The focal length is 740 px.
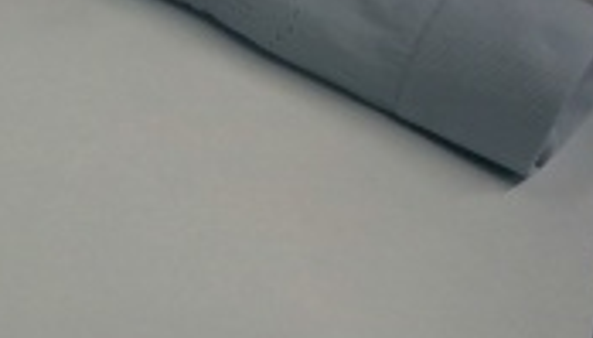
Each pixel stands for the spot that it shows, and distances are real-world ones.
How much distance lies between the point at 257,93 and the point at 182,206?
7.8 centimetres

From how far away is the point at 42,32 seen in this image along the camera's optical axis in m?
0.296

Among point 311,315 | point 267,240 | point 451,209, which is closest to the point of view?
point 311,315

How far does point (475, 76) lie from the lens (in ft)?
0.949

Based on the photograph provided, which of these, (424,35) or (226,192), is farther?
(424,35)

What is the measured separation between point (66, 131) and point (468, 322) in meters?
0.144

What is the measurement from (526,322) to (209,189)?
0.343 feet

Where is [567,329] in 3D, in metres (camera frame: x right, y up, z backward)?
(0.079, -0.049, -0.235)

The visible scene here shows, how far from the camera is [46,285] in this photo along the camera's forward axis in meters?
0.194

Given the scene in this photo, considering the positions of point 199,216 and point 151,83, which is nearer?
point 199,216

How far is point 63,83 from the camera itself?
10.68 inches

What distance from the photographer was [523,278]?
24.9 cm

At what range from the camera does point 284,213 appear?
0.244 m

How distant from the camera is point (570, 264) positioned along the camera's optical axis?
26.0 centimetres

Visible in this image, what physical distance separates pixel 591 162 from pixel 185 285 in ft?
0.604

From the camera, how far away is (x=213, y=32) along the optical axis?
328mm

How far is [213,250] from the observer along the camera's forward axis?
0.222m

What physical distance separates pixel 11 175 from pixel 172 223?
54 millimetres

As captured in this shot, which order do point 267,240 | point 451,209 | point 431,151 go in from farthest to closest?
point 431,151, point 451,209, point 267,240

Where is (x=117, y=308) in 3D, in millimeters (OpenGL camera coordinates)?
(-49, -38, -194)

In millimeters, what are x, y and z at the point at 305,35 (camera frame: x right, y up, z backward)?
(2, 52, -306)

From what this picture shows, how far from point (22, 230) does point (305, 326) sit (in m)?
0.086
